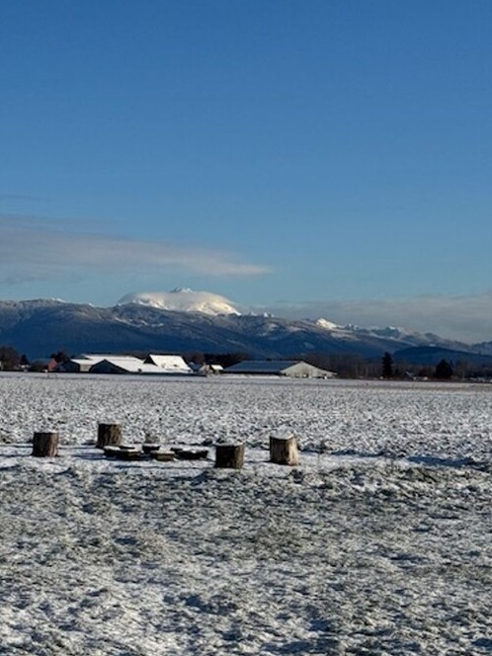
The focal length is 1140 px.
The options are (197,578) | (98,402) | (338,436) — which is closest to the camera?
(197,578)

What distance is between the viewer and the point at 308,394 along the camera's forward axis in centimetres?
7848

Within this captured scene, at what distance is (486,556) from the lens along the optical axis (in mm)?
14375

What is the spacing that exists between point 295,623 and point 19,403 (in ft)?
138

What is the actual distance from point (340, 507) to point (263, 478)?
3072mm

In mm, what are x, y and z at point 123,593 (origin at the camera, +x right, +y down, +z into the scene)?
(-1234, 2683, 11591)

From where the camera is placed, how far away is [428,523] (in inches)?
684

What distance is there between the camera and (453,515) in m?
18.3

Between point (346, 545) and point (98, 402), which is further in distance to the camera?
point (98, 402)

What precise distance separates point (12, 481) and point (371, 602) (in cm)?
1058

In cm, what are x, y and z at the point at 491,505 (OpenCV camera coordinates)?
(418, 302, 1961)

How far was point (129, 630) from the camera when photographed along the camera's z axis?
33.2 feet

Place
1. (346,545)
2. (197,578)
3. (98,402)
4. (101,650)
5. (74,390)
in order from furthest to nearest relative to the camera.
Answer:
(74,390)
(98,402)
(346,545)
(197,578)
(101,650)

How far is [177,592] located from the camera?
11711mm

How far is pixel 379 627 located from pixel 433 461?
17.7m

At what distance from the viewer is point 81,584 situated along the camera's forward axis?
11895 millimetres

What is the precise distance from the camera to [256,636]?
9990 millimetres

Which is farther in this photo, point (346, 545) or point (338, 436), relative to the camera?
point (338, 436)

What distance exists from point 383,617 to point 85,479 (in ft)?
36.2

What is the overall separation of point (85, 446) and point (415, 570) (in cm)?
1627

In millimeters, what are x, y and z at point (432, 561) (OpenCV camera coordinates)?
(2247, 2821, 13900)

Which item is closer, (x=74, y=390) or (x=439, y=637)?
(x=439, y=637)

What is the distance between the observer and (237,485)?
67.9 ft
